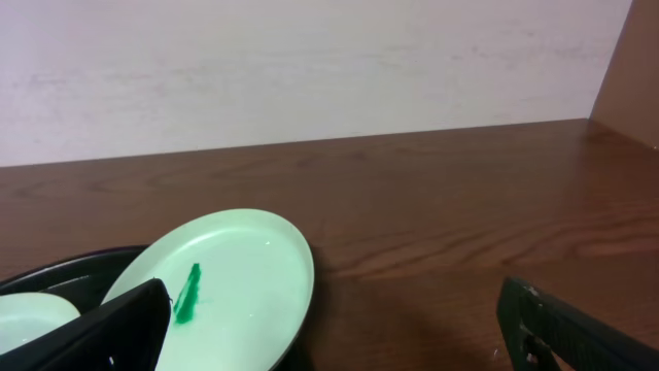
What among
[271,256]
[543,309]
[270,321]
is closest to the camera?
[543,309]

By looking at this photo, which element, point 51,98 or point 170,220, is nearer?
point 170,220

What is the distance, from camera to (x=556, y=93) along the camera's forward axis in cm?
60.5

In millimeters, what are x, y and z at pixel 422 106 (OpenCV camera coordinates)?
(173, -139, 601)

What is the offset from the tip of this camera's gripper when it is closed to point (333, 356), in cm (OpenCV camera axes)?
(0.5, 9.8, 16.2)

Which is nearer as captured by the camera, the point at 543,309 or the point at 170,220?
the point at 543,309

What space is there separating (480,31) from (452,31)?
0.047 m

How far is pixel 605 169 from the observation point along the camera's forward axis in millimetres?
480

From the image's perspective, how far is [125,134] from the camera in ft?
1.932

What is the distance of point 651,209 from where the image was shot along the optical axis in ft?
1.296

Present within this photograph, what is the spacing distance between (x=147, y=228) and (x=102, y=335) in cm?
38.5

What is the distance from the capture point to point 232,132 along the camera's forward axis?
1.969 feet

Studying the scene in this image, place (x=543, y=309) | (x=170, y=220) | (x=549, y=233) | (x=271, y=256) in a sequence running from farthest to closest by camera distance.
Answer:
(x=170, y=220)
(x=549, y=233)
(x=271, y=256)
(x=543, y=309)

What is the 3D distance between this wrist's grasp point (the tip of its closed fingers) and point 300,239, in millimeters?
206

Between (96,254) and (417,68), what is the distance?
1.724 ft

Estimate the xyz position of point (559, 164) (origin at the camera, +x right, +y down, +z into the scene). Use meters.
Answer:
(0.351, -0.029, 0.498)

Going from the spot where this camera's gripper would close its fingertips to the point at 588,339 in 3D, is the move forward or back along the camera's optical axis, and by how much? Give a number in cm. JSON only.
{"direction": "back", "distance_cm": 3.2}

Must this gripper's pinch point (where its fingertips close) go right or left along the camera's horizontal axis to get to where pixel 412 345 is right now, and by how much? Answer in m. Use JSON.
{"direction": "right", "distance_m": 0.068}

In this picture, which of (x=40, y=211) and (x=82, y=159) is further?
(x=82, y=159)

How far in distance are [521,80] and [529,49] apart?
52 millimetres

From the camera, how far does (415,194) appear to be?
1.468 ft

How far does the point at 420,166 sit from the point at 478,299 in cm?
25.3

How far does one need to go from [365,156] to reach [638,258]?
35.4 cm

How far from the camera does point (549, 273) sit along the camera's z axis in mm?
317

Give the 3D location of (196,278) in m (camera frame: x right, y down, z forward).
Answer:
(-0.119, 0.087, 0.304)

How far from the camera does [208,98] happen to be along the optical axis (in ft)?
1.861

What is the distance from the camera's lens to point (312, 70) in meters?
0.556
